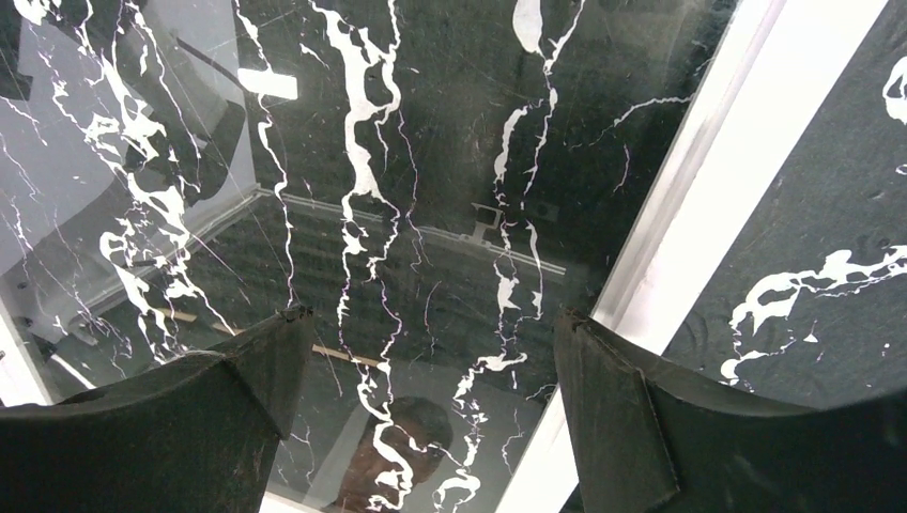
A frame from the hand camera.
How far is the pane at (375, 160) from where the picture was taken?
Answer:
~168 millimetres
Looking at the image, is the pane at (375, 160) situated on the gripper's left or right?
Answer:
left
